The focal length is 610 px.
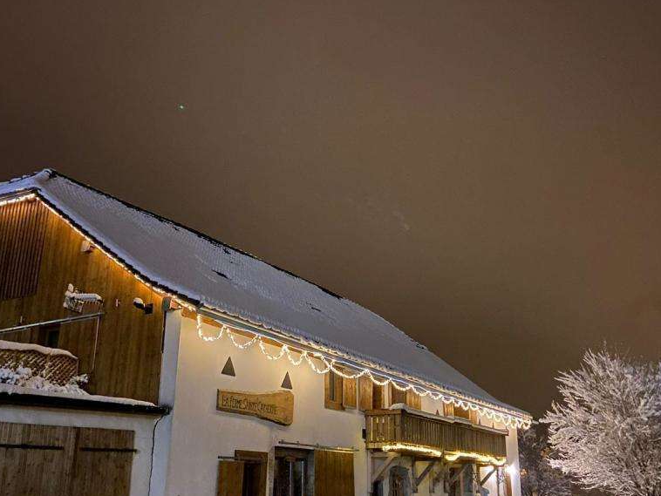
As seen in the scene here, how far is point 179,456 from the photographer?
1366cm

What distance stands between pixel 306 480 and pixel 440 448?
19.0 ft

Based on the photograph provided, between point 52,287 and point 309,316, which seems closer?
point 52,287

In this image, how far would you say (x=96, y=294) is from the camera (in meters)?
15.8

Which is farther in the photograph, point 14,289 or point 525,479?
point 525,479

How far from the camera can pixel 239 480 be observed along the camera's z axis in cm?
1489

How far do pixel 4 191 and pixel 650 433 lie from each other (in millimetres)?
26250

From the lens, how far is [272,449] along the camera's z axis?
642 inches

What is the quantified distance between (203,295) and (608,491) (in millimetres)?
32295

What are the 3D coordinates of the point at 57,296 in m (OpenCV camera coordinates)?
(-7.22, 1.31, 16.38)

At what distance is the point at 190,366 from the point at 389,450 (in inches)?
322

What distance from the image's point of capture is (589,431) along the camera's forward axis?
94.0 feet

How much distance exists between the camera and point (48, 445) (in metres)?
11.8

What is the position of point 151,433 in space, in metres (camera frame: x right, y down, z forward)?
(-4.02, 4.18, 13.67)

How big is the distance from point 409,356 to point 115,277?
15049mm

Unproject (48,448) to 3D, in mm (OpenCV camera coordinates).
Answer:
(-5451, 3889, 11808)

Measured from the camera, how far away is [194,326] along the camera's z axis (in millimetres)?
15002

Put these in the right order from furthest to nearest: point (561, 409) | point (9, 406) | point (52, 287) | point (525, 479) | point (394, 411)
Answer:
1. point (525, 479)
2. point (561, 409)
3. point (394, 411)
4. point (52, 287)
5. point (9, 406)

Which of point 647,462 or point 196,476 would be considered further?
point 647,462

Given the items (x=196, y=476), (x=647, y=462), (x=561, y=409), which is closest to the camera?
(x=196, y=476)

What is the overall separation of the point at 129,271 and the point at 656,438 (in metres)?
23.1

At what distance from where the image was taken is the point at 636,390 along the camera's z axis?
27.2 m

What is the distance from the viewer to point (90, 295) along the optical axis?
15.6 m
